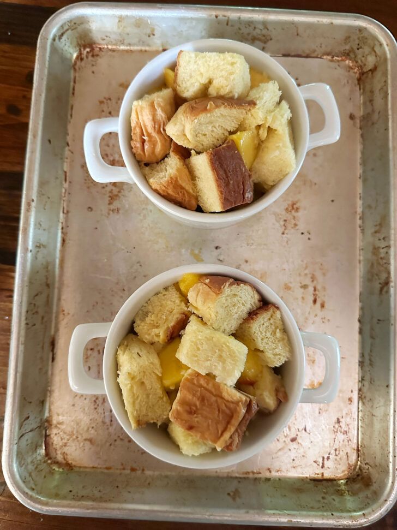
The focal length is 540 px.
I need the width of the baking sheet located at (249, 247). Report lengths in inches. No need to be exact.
8in.

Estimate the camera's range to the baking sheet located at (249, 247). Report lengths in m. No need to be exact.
0.37m.

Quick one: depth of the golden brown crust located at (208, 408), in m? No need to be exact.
0.29m.

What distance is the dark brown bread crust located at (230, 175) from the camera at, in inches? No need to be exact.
12in.

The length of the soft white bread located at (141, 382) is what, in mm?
50mm.

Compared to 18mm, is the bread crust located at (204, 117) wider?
Yes.

